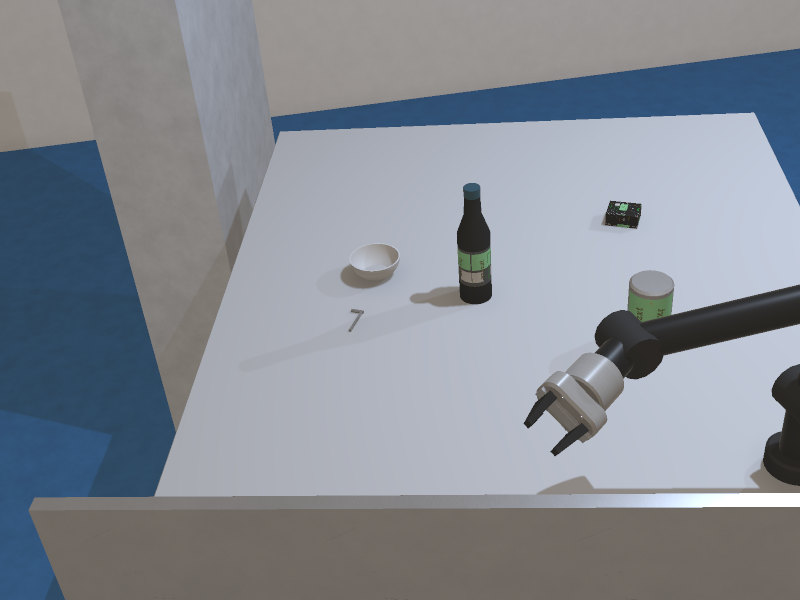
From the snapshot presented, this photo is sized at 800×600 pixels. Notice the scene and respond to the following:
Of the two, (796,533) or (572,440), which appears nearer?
(796,533)

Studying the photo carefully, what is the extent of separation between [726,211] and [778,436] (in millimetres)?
700

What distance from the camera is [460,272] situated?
1885 millimetres

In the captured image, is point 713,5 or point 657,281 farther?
point 713,5

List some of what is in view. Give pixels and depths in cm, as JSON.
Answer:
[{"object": "bottle", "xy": [474, 250], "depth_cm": 183.7}, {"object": "can", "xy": [650, 295], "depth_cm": 171.0}]

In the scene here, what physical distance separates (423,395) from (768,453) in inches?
21.39

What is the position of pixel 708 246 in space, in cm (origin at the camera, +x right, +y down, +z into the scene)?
(59.9, -10.4, 200.3)

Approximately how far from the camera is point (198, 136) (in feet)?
7.731

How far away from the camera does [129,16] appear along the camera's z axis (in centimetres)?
219.8

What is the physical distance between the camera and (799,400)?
4.645 feet

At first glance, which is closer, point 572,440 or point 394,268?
point 572,440

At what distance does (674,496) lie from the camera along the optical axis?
1.121m

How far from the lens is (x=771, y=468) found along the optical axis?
4.918ft

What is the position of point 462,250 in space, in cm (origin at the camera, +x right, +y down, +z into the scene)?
(11.2, -8.9, 184.8)

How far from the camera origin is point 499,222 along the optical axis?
2132mm

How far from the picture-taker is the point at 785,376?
1445mm

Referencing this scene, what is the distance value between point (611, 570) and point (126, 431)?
7.012 ft

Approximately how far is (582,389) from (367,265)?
0.791 metres
